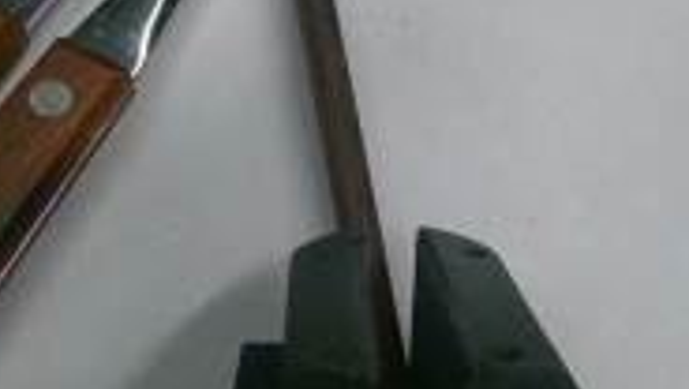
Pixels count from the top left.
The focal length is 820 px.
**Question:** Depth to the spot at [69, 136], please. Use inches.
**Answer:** 4.4

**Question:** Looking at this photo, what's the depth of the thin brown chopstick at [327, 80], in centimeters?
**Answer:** 12.9

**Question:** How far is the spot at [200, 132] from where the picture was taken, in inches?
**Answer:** 4.9

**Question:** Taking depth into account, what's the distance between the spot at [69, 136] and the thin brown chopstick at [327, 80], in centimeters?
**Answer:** 4.0

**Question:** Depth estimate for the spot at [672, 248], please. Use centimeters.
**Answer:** 12.8

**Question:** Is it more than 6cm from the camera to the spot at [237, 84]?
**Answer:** Yes.

